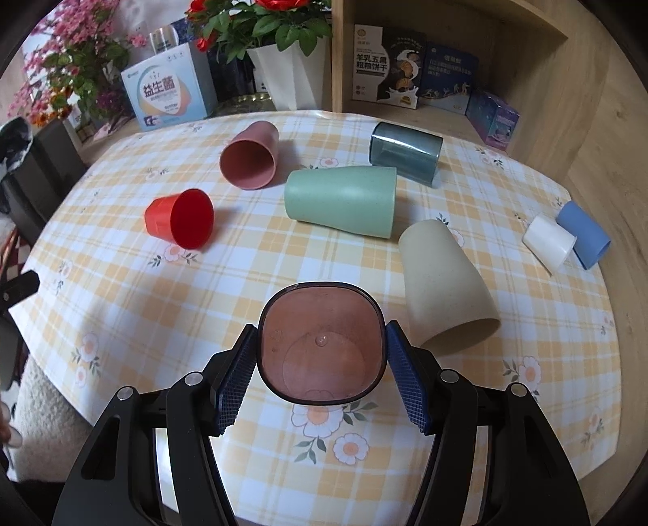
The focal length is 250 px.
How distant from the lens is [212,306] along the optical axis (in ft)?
0.72

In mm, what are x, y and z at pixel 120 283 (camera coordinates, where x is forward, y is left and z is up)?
(233, 244, -18)

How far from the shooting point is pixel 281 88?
39.2 cm

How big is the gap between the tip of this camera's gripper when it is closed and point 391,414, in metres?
0.10

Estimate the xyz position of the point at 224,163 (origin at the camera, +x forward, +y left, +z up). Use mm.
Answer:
(275, 119, 132)

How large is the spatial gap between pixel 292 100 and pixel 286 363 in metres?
0.49

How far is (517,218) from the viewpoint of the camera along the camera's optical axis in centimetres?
28.5

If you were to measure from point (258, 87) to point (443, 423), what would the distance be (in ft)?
2.76

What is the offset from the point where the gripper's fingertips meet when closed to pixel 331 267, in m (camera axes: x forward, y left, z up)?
(0.111, -0.010, 0.038)

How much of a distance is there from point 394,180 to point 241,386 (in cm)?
19.6

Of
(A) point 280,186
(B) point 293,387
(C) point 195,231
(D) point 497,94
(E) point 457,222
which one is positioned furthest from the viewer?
(D) point 497,94

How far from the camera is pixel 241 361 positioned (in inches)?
3.53

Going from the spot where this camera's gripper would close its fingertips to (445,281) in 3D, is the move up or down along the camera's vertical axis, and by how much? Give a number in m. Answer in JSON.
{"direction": "up", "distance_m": 0.029}

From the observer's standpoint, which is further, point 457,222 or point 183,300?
point 457,222

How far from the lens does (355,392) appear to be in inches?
3.71

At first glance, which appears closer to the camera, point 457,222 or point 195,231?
point 195,231

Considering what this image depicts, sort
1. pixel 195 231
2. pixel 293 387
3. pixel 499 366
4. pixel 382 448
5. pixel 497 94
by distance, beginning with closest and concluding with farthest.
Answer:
pixel 293 387 < pixel 382 448 < pixel 499 366 < pixel 195 231 < pixel 497 94

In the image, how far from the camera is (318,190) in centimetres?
22.5

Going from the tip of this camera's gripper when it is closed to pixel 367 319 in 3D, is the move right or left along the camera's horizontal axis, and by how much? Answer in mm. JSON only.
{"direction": "right", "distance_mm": 21}

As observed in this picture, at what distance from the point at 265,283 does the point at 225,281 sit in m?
0.04

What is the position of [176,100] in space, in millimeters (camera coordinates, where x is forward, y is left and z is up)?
(481, 388, 457)

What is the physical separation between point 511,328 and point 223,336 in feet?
0.93

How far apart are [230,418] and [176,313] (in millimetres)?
181

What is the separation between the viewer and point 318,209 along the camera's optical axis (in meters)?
0.23

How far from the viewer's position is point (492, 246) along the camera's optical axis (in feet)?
0.83

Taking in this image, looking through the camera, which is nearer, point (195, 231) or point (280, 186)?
point (195, 231)

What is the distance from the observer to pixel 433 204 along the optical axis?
0.29 meters
